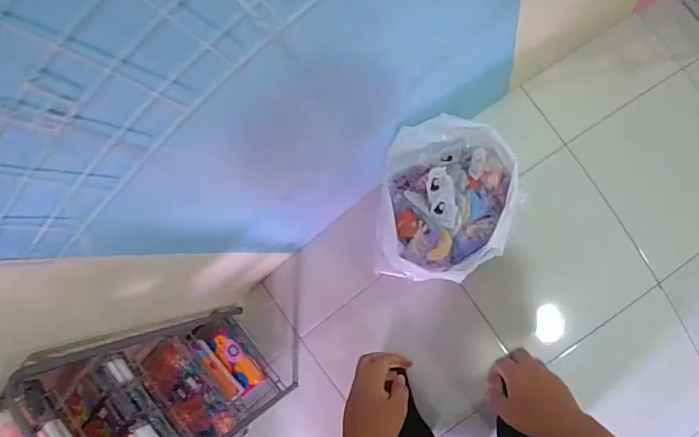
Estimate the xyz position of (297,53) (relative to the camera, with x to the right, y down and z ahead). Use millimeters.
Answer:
(-58, -175, 503)

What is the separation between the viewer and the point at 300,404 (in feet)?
3.961

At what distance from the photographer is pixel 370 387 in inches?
20.73

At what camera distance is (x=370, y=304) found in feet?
3.825

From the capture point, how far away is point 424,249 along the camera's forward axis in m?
0.976

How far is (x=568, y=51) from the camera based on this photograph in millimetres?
1074

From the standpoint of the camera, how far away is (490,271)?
111.2cm

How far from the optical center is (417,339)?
1129 millimetres

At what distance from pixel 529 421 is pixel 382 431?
0.528 feet

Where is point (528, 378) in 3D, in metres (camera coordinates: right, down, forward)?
(0.196, 0.173, 0.498)

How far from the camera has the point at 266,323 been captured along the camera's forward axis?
1.228 m

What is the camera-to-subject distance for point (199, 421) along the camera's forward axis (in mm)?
955

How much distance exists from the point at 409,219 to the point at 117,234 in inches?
23.30

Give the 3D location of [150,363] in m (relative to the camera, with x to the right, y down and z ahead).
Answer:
(-0.434, 0.283, 0.968)
